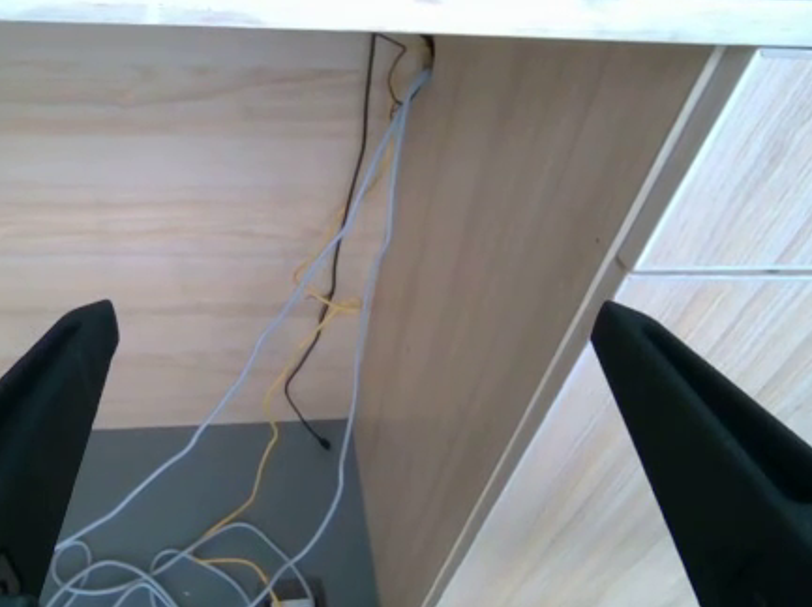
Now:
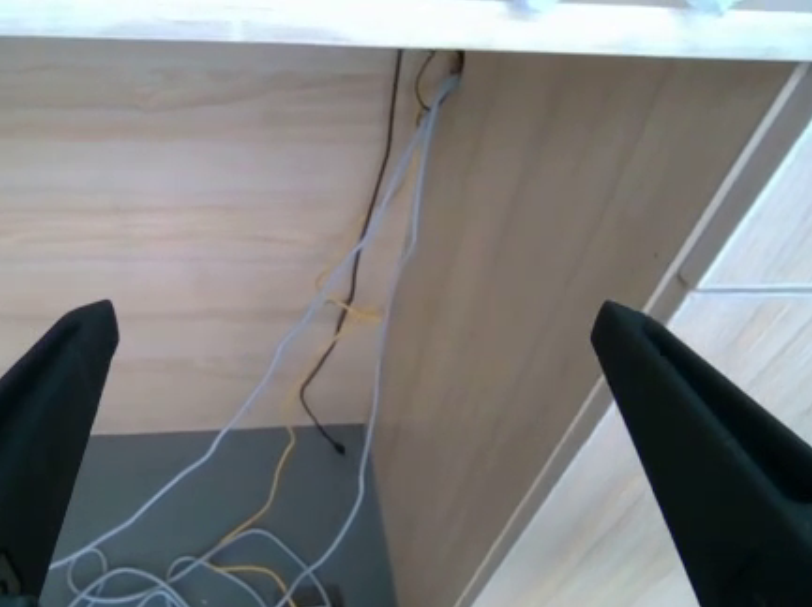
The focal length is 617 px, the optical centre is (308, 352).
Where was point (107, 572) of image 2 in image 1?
[91, 564]
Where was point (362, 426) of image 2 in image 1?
[344, 420]
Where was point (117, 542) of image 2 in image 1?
[100, 534]
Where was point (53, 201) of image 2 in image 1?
[34, 196]
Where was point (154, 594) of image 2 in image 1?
[137, 586]
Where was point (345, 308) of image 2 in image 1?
[326, 302]
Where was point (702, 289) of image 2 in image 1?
[639, 271]
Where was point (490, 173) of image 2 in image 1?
[455, 165]
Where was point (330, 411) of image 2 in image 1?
[314, 405]
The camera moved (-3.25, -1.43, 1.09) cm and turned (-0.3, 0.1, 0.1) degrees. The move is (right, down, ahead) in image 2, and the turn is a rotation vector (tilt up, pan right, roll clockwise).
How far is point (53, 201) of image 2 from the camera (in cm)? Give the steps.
Match in image 1: (34, 196)
Lens distortion: small
With the camera's turn undone = (34, 196) rotated by (0.3, -0.1, -0.1) degrees = (32, 193)
Parallax in x = 32 - 53 = -21 px
Pixels from centre = 32 - 308 = -276 px
Depth = (focal length × move right - pixels from centre × move ahead) / parallax = (617 × (-3.25) - (-276) × 1.09) / (-21) = (-2005.25 - (-300.84)) / (-21) = -1704.41 / (-21) = 81.2 cm
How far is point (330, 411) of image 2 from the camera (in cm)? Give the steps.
Match in image 1: (314, 405)
Lens distortion: small
With the camera's turn undone = (314, 405) rotated by (0.3, -0.1, -0.1) degrees = (313, 402)
Parallax in x = 313 - 330 = -17 px
Pixels from centre = 313 - 308 = 5 px
Depth = (focal length × move right - pixels from centre × move ahead) / parallax = (617 × (-3.25) - 5 × 1.09) / (-17) = (-2005.25 - 5.45) / (-17) = -2010.7 / (-17) = 118.3 cm
